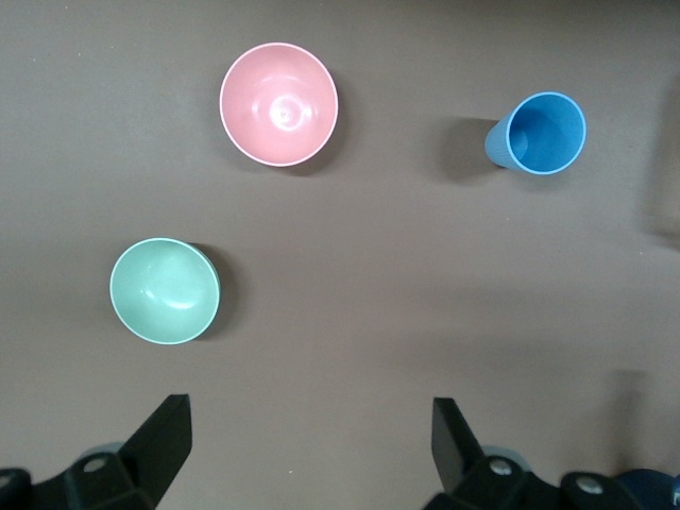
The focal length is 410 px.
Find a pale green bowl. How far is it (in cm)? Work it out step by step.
Pixel: (165, 291)
Opposite edges: (165, 238), (165, 344)
Size in the image = 344 - 238 = 106 px
Actual size ≈ 13.5 cm
Depth = focal length · actual size / size in the image = 410 · 13.5 / 106 = 52.2 cm
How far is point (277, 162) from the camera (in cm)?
49.1
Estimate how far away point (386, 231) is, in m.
0.543
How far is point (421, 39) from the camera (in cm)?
50.6
